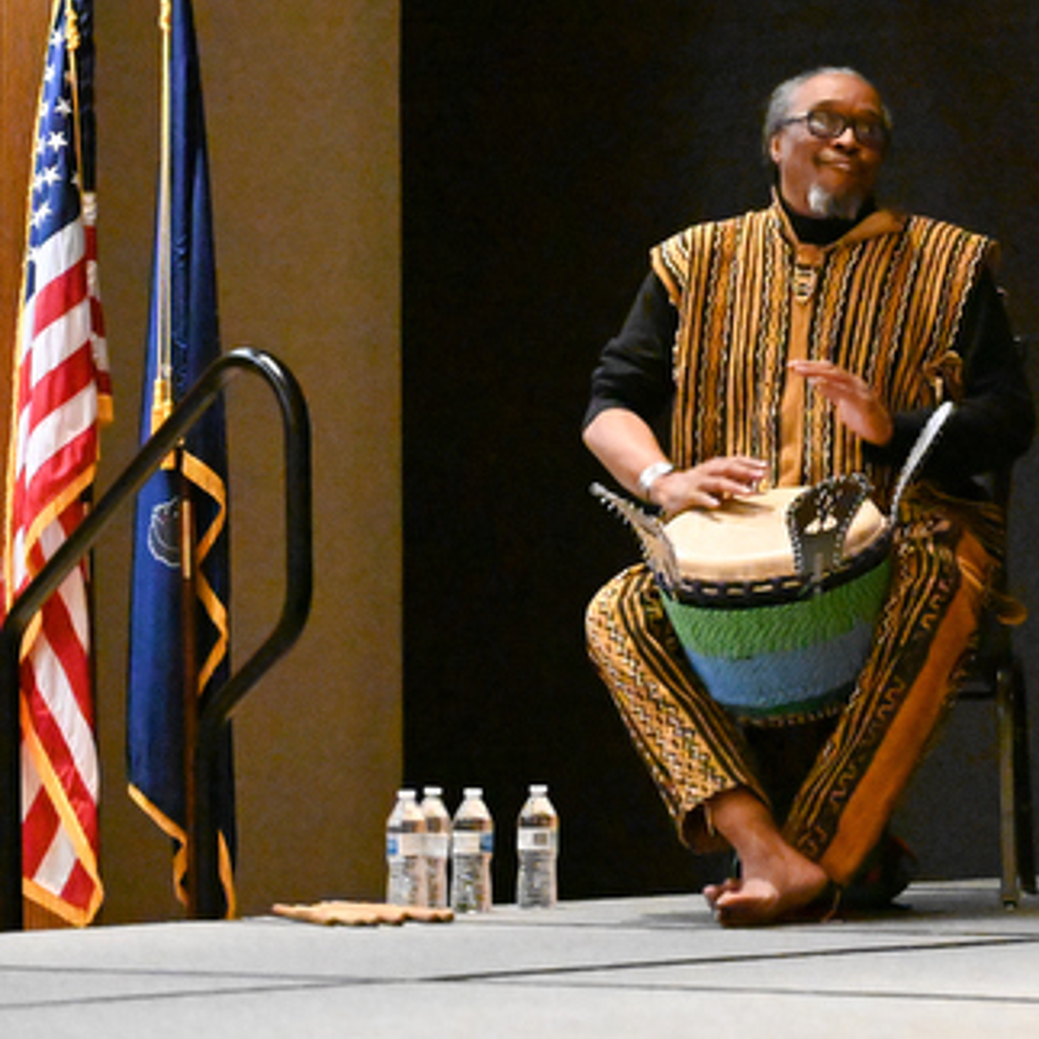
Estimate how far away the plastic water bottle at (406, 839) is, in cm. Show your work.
Edges: (406, 786), (406, 907)
True span ≈ 20.2 cm
Span in pixels = 907 − 786 = 121 px
Focal length ≈ 6360 px
Depth = focal length × true span ÷ span in pixels = 6360 × 20.2 ÷ 121 = 1061.8 cm
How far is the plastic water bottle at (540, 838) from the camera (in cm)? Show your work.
Edges: (537, 783), (537, 908)
True span ≈ 23.5 cm
Span in pixels = 908 − 783 = 125 px
Depth = focal length × true span ÷ span in pixels = 6360 × 23.5 ÷ 125 = 1195.7 cm
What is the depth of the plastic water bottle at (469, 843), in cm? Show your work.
Edges: (473, 787), (473, 913)
True span ≈ 23.0 cm
Span in pixels = 913 − 787 = 126 px
Depth = focal length × true span ÷ span in pixels = 6360 × 23.0 ÷ 126 = 1161.0 cm
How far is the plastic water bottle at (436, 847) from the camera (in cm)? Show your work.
Edges: (437, 787), (433, 908)
True span ≈ 20.3 cm
Span in pixels = √((437 − 433)² + (908 − 787)²) = 121 px
Depth = focal length × true span ÷ span in pixels = 6360 × 20.3 ÷ 121 = 1067.0 cm
